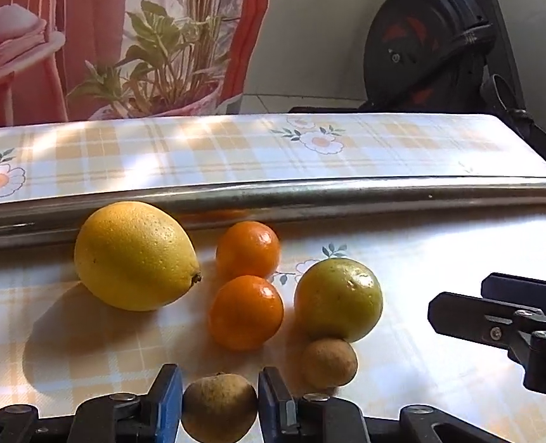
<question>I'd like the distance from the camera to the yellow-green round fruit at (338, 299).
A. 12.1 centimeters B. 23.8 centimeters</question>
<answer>B.</answer>
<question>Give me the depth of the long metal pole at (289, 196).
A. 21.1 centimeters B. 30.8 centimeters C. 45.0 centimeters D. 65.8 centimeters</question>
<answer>B.</answer>
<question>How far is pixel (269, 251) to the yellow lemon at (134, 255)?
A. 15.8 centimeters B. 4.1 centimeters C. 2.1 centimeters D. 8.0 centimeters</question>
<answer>D.</answer>
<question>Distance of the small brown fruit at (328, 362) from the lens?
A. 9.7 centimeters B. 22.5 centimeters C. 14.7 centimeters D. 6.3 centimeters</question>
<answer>B.</answer>
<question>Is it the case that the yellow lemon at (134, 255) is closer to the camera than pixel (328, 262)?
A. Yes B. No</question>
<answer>A.</answer>
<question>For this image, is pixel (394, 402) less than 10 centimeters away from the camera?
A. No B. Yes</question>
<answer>A.</answer>
